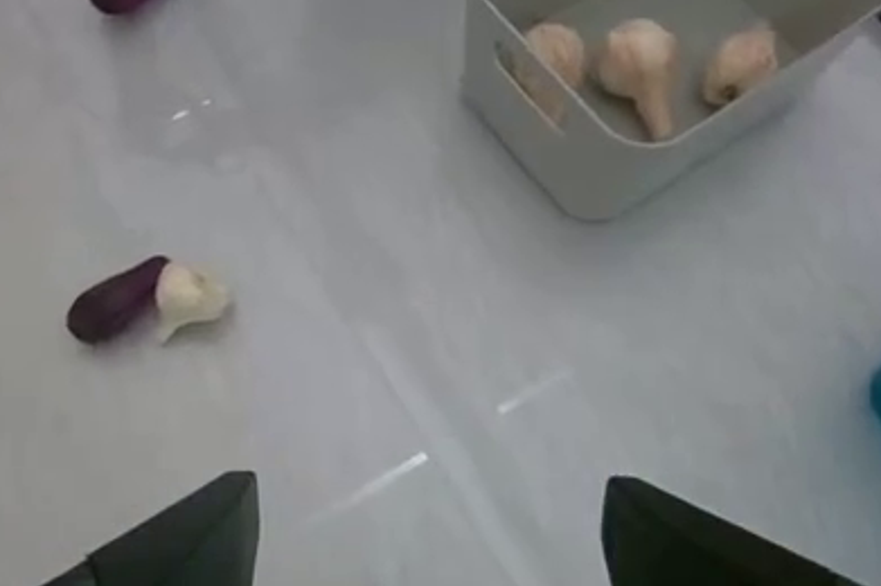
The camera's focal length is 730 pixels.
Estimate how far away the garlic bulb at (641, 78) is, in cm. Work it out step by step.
Physical span ≈ 3.9 cm
Edge pixels: (595, 75), (671, 80)
Span in pixels = √((671 - 595)² + (80 - 75)²) = 76 px
Depth = focal length · physical span / span in pixels = 730 · 3.9 / 76 = 37.5 cm
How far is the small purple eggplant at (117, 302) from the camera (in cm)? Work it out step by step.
Physical span ≈ 4.9 cm
Edge pixels: (70, 331), (159, 278)
Span in pixels = √((159 - 70)² + (331 - 278)²) = 104 px
Depth = focal length · physical span / span in pixels = 730 · 4.9 / 104 = 34.4 cm
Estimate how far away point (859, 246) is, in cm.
38.9
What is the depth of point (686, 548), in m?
0.084
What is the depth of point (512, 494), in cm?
34.6
